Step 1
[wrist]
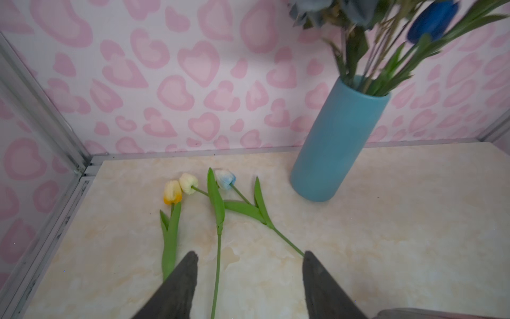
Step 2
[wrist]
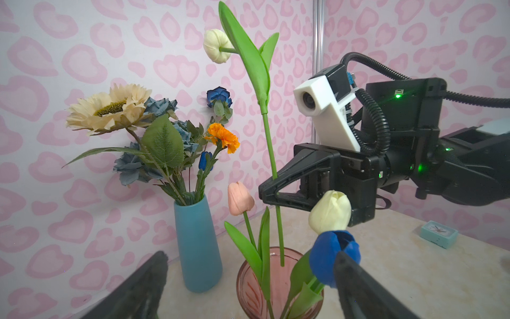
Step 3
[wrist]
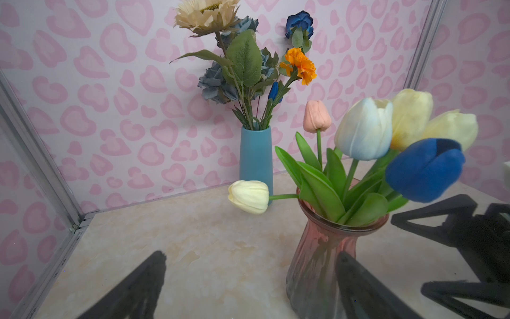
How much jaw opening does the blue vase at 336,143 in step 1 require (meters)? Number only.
0.083
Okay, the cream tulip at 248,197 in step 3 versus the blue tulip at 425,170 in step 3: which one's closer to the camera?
blue tulip
